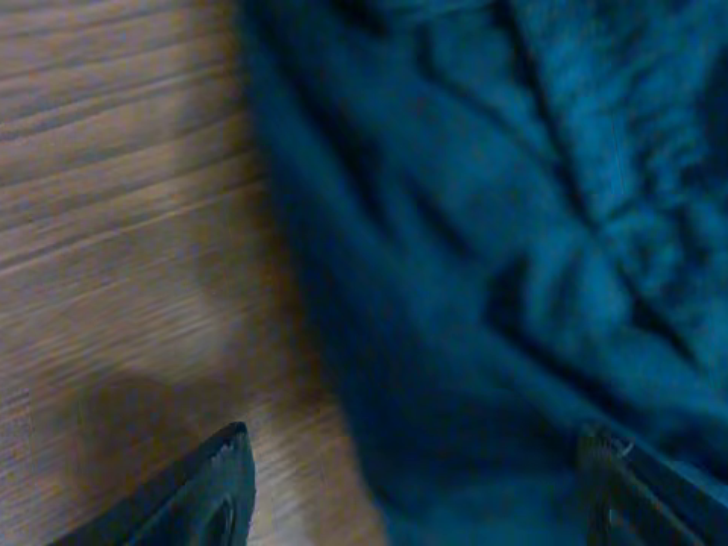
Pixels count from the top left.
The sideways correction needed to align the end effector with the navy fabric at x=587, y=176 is 49 millimetres to the right.
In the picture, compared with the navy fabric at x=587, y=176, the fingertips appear lower.
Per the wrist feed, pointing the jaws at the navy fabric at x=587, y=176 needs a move up.
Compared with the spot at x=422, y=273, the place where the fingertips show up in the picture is lower.
